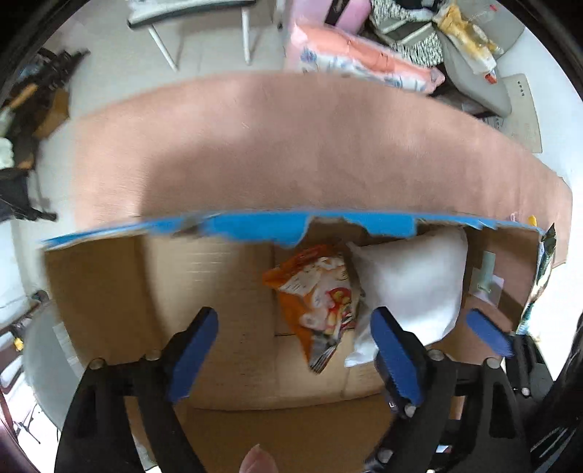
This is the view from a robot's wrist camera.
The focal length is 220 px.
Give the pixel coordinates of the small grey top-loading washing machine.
There isn't a small grey top-loading washing machine in this view.
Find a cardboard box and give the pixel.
(204, 277)
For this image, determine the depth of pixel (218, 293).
about 0.210 m
